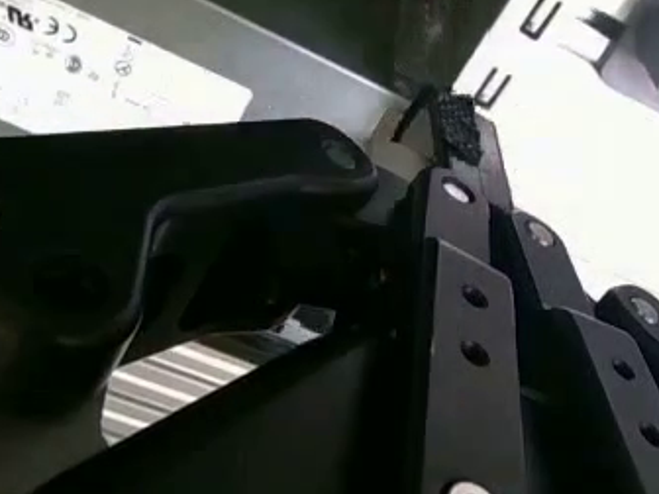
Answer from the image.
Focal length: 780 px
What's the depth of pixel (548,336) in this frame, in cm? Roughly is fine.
10

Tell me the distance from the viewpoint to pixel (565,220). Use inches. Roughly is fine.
16

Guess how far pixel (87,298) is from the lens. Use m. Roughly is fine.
0.07

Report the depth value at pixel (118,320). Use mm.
72

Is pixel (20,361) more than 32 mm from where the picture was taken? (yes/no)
yes

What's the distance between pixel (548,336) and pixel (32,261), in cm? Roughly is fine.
6

